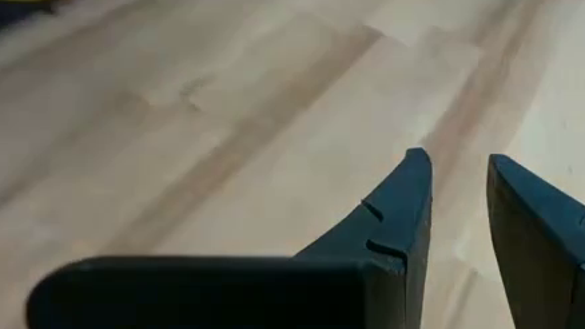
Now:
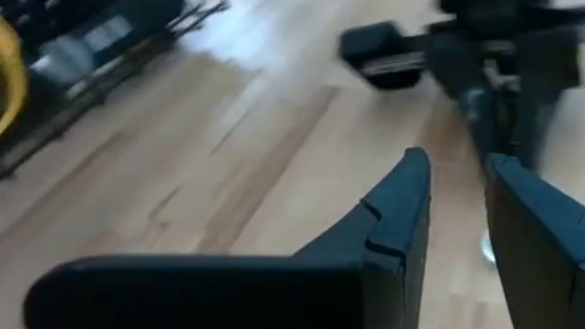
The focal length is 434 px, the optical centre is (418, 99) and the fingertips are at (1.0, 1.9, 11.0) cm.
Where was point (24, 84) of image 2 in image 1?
out of view
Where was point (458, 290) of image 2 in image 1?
[459, 254]
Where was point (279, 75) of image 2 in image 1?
out of view
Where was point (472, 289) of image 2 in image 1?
[469, 253]
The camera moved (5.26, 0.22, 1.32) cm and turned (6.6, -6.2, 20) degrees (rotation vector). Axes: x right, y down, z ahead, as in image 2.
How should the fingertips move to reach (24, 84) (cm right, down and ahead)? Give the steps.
Same point in image 1: out of view, so can't triangulate
Depth ~ 19.1 cm
Right of the camera ~ -17.6 cm
Down from the camera ~ -0.6 cm
Offset = (right, down, depth) - fingertips = (-17.6, -0.6, 19.1) - (1.0, 1.9, 11.0) = (-18.6, -2.5, 8.1) cm
Between the fingers? no
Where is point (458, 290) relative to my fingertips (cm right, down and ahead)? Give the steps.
Same point in image 1: (459, 254)
Lens distortion: small
Corrected for the turn = (459, 254) rotated by (-6.6, 6.2, -20) degrees = (573, 282)
Shift in x = 573 - 458 = 115 px
Pixels from centre = 573 - 418 = 155 px
Depth = (focal length * move right - pixels from centre * move ahead) / shift = (434 * 5.26 - 155 * 1.32) / 115 = (2282.84 - 204.6) / 115 = 2078.24 / 115 = 18.1 cm
Right of the camera = (x - centre x) * depth / focal length = (458 - 418) * 18.1 / 434 = 1.7 cm
Down from the camera = (y - centre y) * depth / focal length = (290 - 99) * 18.1 / 434 = 8.0 cm
Offset = (right, down, depth) - fingertips = (1.7, 8.0, 18.1) - (1.0, 1.9, 11.0) = (0.7, 6.1, 7.1) cm
Between the fingers? no
